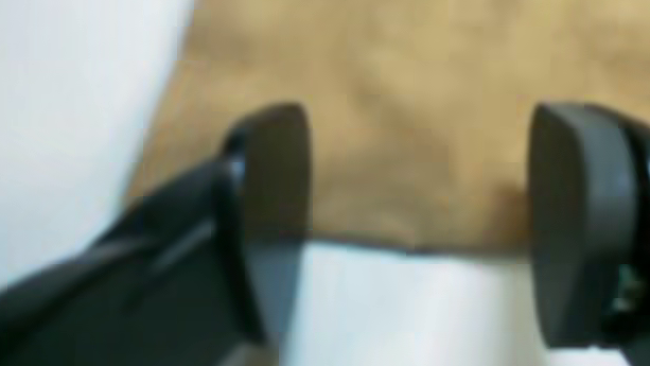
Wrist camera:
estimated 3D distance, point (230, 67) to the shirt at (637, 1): 11.7 cm
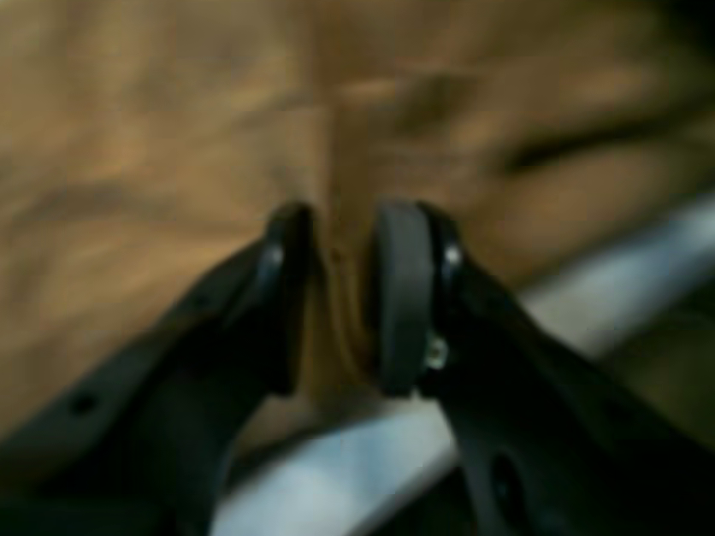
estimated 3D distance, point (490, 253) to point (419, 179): 2.6 cm
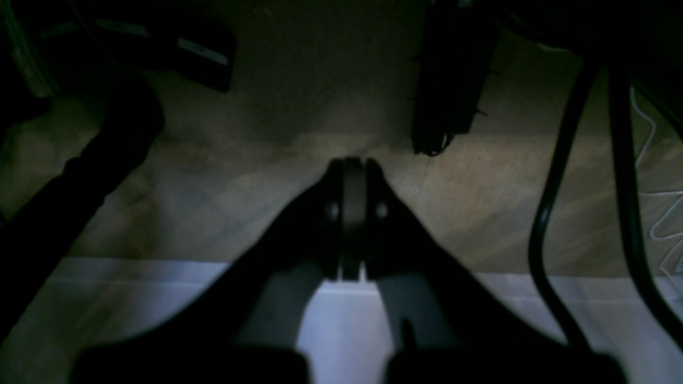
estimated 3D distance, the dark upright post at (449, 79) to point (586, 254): 96.3 cm
